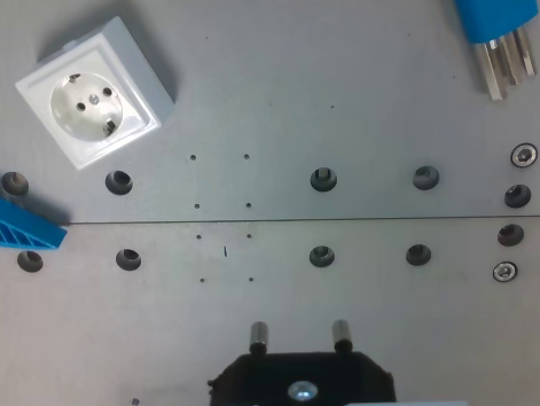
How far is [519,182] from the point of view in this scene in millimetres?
476

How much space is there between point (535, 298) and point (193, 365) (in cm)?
26.6

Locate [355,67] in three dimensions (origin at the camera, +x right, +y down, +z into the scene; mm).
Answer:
(54, -85, 443)

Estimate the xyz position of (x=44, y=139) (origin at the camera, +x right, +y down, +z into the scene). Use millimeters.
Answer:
(-148, -41, 466)

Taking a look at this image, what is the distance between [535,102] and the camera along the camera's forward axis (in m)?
0.451

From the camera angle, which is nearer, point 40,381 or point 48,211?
point 48,211

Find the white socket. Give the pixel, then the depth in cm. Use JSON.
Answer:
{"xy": [95, 94], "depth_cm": 41.7}

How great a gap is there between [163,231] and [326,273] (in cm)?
12.1

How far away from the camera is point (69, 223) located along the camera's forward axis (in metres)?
0.492

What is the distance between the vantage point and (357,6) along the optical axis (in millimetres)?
428

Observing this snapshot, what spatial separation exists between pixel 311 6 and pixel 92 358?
1.018 feet

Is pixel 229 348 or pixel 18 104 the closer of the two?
pixel 18 104

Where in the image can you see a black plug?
(302, 381)

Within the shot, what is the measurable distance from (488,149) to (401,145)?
5.8cm

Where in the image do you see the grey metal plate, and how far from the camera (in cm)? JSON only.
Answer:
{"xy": [376, 103], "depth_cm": 45.3}

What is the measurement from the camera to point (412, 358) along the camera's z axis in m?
0.538

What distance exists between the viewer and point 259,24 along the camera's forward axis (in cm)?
43.3

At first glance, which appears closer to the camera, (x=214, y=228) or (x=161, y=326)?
(x=214, y=228)

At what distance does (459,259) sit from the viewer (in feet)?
1.643

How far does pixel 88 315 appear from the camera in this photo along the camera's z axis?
524mm
